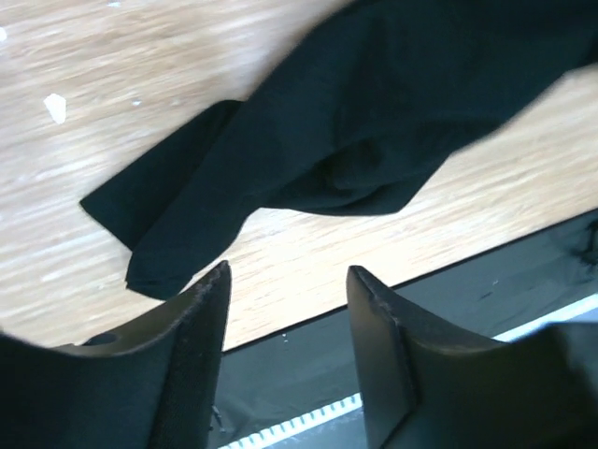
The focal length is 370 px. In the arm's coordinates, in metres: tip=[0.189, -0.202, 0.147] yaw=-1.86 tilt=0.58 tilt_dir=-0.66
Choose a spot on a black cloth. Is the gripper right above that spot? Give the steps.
Black cloth: pixel (393, 84)
Spot straight below the gripper: (252, 196)
Error right in the image ≈ 0.101 m
Error up in the image ≈ 0.076 m
Image right, in the arm's axes = (cos(yaw), sin(yaw)) = (cos(-1.86), sin(-1.86)) = (-0.285, -0.958)
Image up, in the arm's axes = (-sin(yaw), cos(yaw)) = (0.958, -0.285)
Move = error right × image right + error up × image up = 0.101 × (-0.285, -0.958) + 0.076 × (0.958, -0.285) = (0.044, -0.118) m
New position = tip + move = (0.189, -0.202) + (0.044, -0.118) = (0.233, -0.320) m
Distance to move = √(0.044² + (-0.118)²) = 0.126 m
Lined up (within 0.02 m)? 0.126 ≥ 0.02, so no
